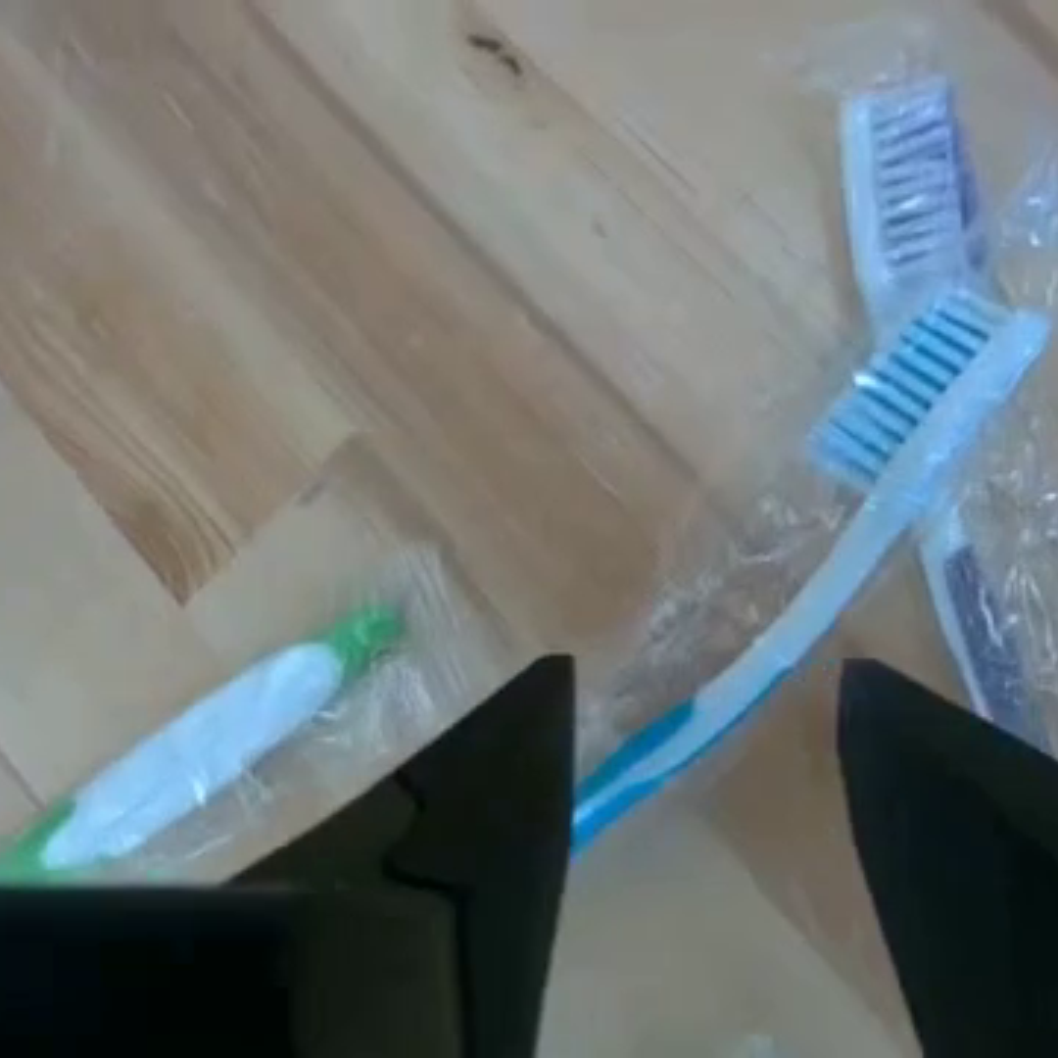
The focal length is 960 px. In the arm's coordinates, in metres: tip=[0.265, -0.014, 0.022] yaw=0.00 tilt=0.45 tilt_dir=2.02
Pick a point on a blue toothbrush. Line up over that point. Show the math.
Blue toothbrush: pixel (856, 559)
Spot straight below the gripper: (733, 668)
Offset right in the picture ≈ 0.018 m
Offset up in the picture ≈ 0.015 m
Picture right, in the arm's axes = (cos(yaw), sin(yaw)) = (cos(0.00), sin(0.00)) = (1.000, 0.000)
Picture up, in the arm's axes = (-sin(yaw), cos(yaw)) = (0.000, 1.000)
Move = offset right × picture right + offset up × picture up = 0.018 × (1.000, 0.000) + 0.015 × (0.000, 1.000) = (0.018, 0.015) m
Goal = tip + move = (0.265, -0.014) + (0.018, 0.015) = (0.283, 0.001) m
Length of the move = √(0.018² + 0.015²) = 0.023 m
Lined up before the move (within 0.02 m)? 0.023 ≥ 0.02, so no
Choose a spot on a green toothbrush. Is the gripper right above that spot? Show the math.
Green toothbrush: pixel (221, 747)
Spot straight below the gripper: (733, 668)
Offset right in the picture ≈ -0.083 m
Offset up in the picture ≈ -0.016 m
Picture right, in the arm's axes = (cos(yaw), sin(yaw)) = (cos(0.00), sin(0.00)) = (1.000, 0.000)
Picture up, in the arm's axes = (-sin(yaw), cos(yaw)) = (0.000, 1.000)
Move = offset right × picture right + offset up × picture up = -0.083 × (1.000, 0.000) + (-0.016) × (0.000, 1.000) = (-0.083, -0.016) m
Goal = tip + move = (0.265, -0.014) + (-0.083, -0.016) = (0.182, -0.030) m
Length of the move = √((-0.083)² + (-0.016)²) = 0.085 m
Lined up (within 0.02 m)? 0.085 ≥ 0.02, so no
